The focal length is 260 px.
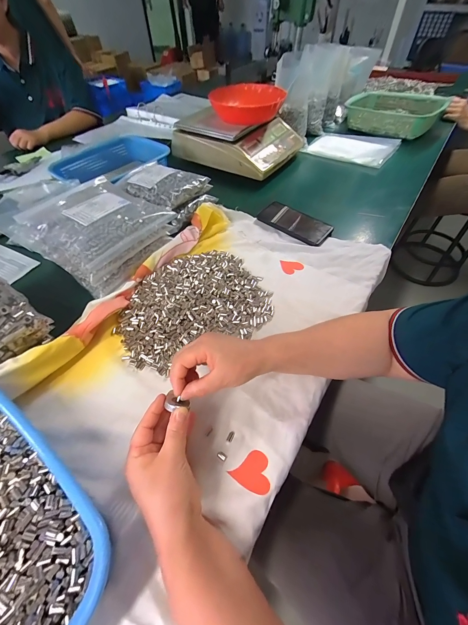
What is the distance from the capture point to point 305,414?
0.346 m

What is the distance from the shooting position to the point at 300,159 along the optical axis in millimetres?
825

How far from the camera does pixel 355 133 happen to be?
2.906ft

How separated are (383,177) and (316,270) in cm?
43.8

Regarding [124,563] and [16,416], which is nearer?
[124,563]

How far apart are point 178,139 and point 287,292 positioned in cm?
61.1

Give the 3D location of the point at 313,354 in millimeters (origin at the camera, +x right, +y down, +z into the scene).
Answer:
(100, 53, 333)

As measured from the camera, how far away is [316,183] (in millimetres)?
761

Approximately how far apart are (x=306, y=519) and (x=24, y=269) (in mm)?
685

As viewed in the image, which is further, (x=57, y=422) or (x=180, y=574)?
(x=57, y=422)

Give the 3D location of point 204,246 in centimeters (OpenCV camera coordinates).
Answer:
(-6.2, -14.0, 56.4)

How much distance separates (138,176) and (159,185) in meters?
0.065

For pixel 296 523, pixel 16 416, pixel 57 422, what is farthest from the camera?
pixel 296 523

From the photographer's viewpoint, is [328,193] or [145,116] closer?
[328,193]

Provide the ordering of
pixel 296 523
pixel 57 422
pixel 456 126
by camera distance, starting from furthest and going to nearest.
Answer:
pixel 456 126 > pixel 296 523 > pixel 57 422

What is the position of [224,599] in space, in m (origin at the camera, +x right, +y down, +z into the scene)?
(-0.008, 0.237, 0.218)

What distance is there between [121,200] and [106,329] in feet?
0.785

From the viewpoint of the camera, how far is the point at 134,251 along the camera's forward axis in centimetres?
48.5

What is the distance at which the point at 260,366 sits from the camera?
30.7cm

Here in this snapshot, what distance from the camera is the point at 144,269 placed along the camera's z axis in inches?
19.42

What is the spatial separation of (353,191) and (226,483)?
29.48 inches

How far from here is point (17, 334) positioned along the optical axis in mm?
344

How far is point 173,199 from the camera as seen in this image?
527mm
